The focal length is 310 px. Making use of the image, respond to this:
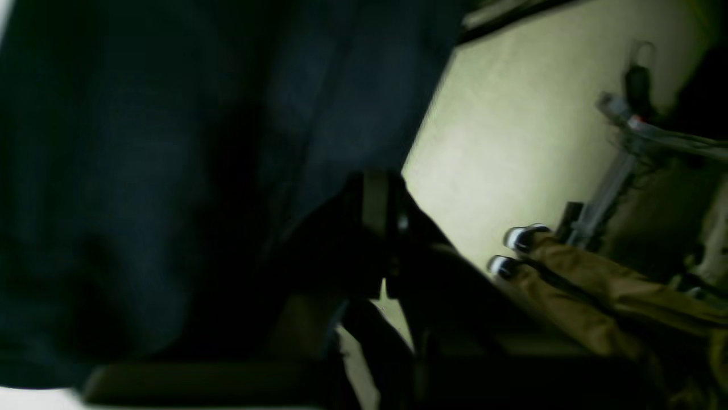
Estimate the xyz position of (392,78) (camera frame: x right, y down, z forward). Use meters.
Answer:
(0.012, -0.073, 0.174)

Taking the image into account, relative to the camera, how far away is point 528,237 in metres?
1.402

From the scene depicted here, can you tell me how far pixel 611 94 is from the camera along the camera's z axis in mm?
1346

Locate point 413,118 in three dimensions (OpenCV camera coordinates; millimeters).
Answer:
(27, -55, 191)

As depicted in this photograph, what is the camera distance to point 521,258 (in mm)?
1407

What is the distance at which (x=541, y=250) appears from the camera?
1337 mm

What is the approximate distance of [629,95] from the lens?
1368 mm

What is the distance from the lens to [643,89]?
4.474 ft

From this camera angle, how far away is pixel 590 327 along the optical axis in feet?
3.595

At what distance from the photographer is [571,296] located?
47.18 inches

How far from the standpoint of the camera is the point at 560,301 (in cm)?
120.8

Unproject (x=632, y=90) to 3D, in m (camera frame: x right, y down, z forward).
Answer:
(1.162, -0.522, 1.350)
